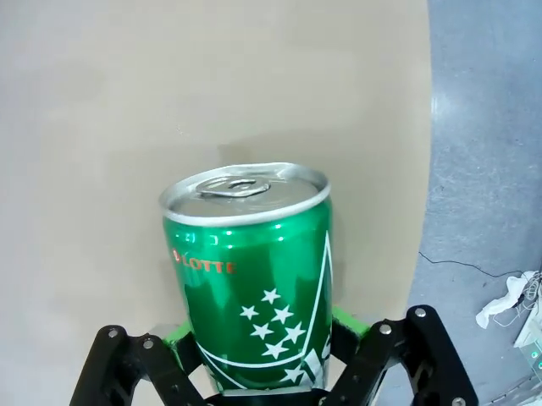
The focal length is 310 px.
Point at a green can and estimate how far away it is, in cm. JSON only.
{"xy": [247, 227], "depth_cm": 8.1}
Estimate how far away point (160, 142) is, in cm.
13.3
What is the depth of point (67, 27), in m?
0.11
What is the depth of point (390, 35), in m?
0.11
